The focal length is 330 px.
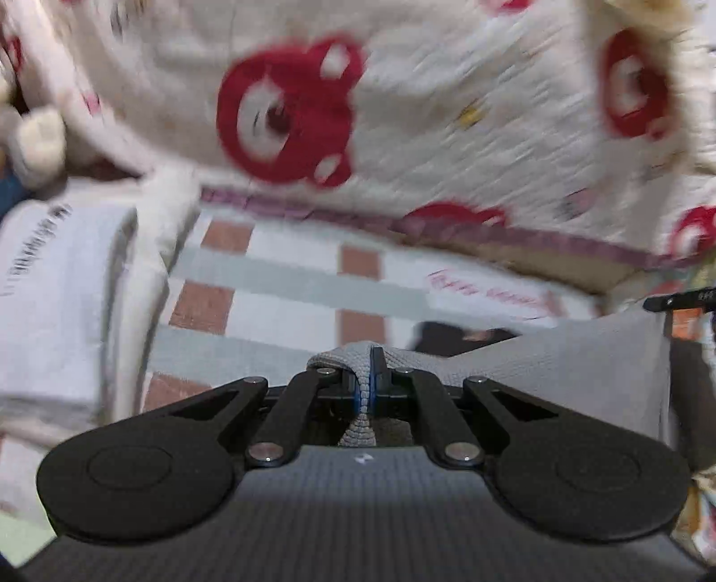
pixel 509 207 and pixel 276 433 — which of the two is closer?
pixel 276 433

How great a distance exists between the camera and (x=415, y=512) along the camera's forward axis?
44mm

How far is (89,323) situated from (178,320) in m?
0.15

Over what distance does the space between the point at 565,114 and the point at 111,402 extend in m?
0.68

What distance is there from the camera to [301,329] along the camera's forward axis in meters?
0.41

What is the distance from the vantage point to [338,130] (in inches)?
17.43

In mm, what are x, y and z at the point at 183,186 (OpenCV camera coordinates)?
(-253, -126, 413)

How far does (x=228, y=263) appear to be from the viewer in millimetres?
438

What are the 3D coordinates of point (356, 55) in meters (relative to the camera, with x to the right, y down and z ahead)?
(-0.008, -0.291, 0.371)

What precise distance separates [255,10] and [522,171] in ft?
1.56

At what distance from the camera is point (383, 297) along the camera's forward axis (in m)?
0.49

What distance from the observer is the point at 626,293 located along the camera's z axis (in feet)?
2.26

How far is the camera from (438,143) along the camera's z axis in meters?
0.46

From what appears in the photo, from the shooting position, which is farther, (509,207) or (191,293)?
(509,207)

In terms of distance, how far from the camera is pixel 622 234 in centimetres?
55.5

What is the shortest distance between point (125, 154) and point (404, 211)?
489 mm

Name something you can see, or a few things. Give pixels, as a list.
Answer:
- folded white garment [49, 286]

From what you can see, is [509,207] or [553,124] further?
[509,207]
